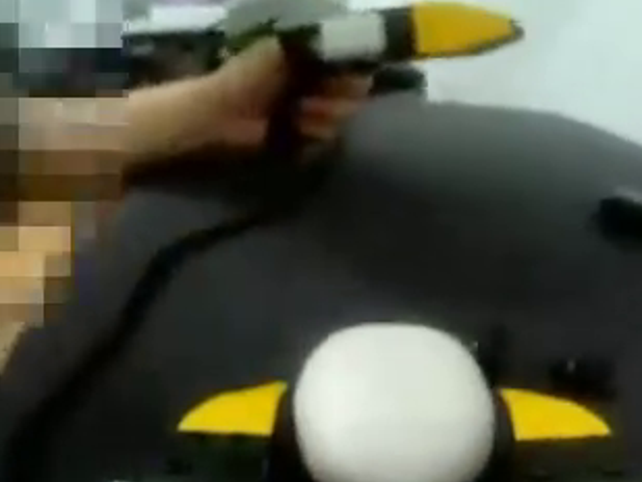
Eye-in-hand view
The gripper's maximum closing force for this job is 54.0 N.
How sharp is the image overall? Blurry and low in detail
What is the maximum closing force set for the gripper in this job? The maximum closing force is 54.0 N.
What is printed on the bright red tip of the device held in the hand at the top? The tip of the device held in the hand is yellow, not red.
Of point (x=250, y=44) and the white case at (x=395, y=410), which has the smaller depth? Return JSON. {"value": "white case at (x=395, y=410)"}
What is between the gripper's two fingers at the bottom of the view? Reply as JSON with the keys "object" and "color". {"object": "smooth rounded object", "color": "white"}
